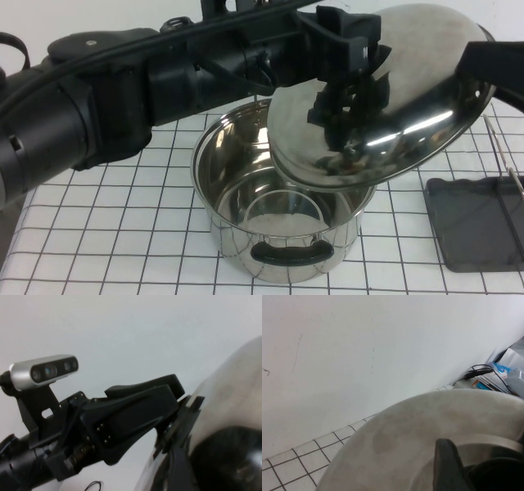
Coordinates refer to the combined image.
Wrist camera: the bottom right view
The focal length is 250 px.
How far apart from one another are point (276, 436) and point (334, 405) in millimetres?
114

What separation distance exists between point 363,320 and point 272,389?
16.7 cm

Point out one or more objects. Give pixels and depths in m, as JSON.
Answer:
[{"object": "dull dome", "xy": [425, 434], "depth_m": 0.163}]

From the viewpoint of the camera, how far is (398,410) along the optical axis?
0.172 metres

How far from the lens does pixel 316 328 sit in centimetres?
33.2

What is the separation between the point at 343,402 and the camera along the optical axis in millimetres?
497

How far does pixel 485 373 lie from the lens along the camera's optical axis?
92.2 centimetres

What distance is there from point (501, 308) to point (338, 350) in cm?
52.8

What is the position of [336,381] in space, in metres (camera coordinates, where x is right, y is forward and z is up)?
(-0.097, 0.438, 0.026)

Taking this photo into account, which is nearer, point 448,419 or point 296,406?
point 448,419

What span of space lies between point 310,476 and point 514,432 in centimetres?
38.5

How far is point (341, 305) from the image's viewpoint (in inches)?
13.10

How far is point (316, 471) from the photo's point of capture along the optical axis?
1.512 feet

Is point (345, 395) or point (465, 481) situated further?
point (345, 395)

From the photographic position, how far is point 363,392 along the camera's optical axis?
0.519 meters

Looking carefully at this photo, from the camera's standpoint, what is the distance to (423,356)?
0.584 meters

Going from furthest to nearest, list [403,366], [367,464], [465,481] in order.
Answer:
[403,366], [367,464], [465,481]

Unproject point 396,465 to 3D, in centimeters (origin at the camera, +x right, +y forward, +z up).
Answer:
(0.3, 15.1, -4.2)
